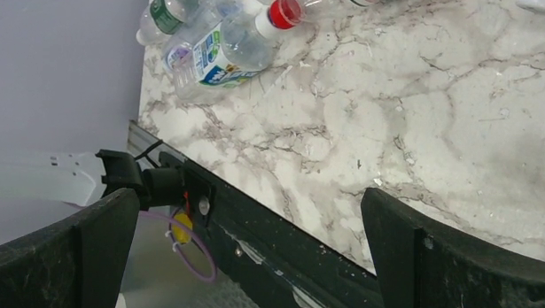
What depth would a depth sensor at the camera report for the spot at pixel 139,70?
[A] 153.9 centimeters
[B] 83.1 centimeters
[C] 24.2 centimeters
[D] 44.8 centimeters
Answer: [B]
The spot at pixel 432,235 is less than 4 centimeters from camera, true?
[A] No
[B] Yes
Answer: [A]
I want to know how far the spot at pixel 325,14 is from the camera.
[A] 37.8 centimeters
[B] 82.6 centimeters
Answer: [A]
